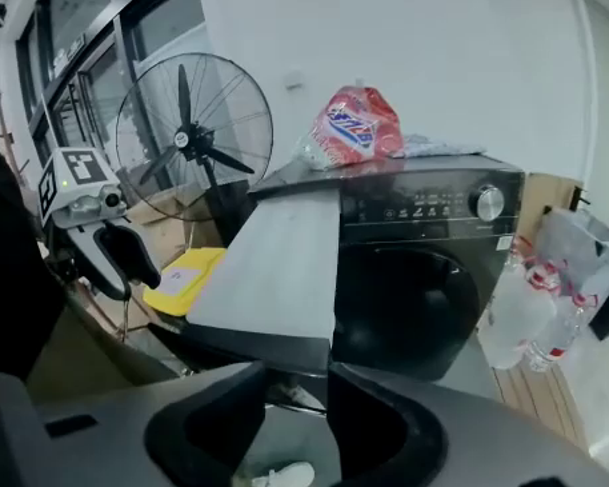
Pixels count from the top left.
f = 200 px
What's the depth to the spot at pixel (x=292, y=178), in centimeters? It's 44.9cm away.
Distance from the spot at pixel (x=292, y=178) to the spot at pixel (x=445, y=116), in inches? Roughly 40.1in.
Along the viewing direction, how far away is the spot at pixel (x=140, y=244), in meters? The camera is 0.206m from the spot at pixel (x=140, y=244).
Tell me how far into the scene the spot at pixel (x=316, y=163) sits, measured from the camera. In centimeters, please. That's 46.4cm.
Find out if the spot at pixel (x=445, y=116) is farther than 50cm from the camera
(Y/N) Y.
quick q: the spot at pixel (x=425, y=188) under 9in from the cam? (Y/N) N.
